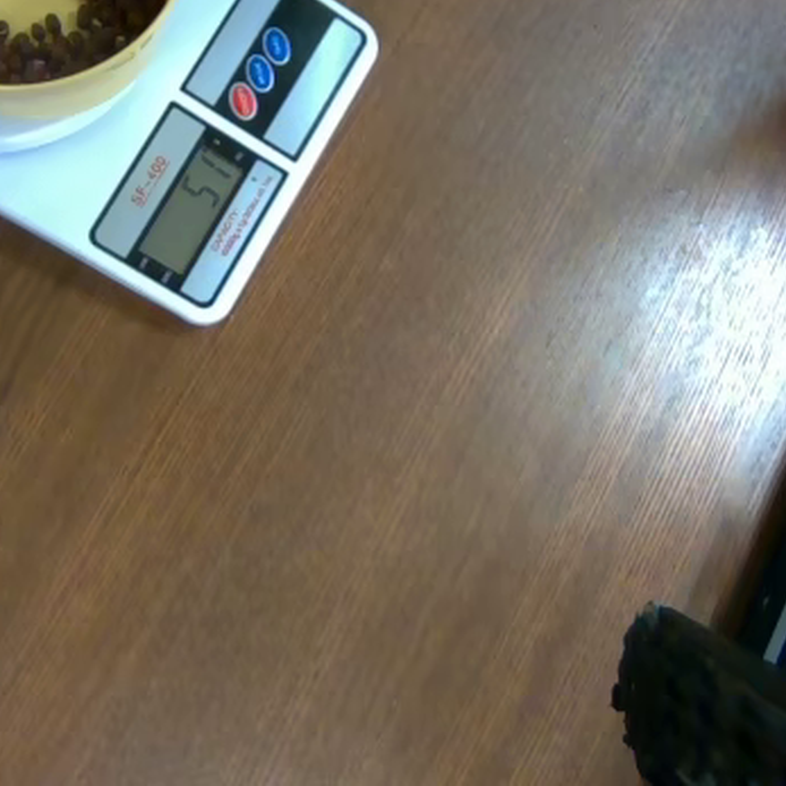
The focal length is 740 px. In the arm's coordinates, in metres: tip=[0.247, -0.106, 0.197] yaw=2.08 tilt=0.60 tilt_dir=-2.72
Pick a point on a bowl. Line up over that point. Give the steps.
Bowl: pixel (16, 98)
Going straight down, the gripper lands at: (260, 535)
Gap right in the image ≈ -0.085 m
Gap up in the image ≈ 0.148 m
Image right, in the arm's axes = (cos(yaw), sin(yaw)) = (cos(2.08), sin(2.08)) = (-0.487, 0.873)
Image up, in the arm's axes = (-sin(yaw), cos(yaw)) = (-0.873, -0.487)
Move = gap right · image right + gap up · image up = -0.085 · (-0.487, 0.873) + 0.148 · (-0.873, -0.487) = (-0.088, -0.146) m
Target = tip + move = (0.247, -0.106) + (-0.088, -0.146) = (0.159, -0.252) m
Length of the move = √((-0.088)² + (-0.146)²) = 0.170 m
Lined up before the move (within 0.02 m)? 0.170 ≥ 0.02, so no
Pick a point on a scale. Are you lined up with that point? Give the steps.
Scale: pixel (152, 182)
Going straight down, the gripper lands at: (260, 535)
Gap right in the image ≈ -0.045 m
Gap up in the image ≈ 0.141 m
Image right, in the arm's axes = (cos(yaw), sin(yaw)) = (cos(2.08), sin(2.08)) = (-0.487, 0.873)
Image up, in the arm's axes = (-sin(yaw), cos(yaw)) = (-0.873, -0.487)
Move = gap right · image right + gap up · image up = -0.045 · (-0.487, 0.873) + 0.141 · (-0.873, -0.487) = (-0.101, -0.108) m
Target = tip + move = (0.247, -0.106) + (-0.101, -0.108) = (0.146, -0.214) m
Length of the move = √((-0.101)² + (-0.108)²) = 0.148 m
Lined up (within 0.02 m)? 0.148 ≥ 0.02, so no
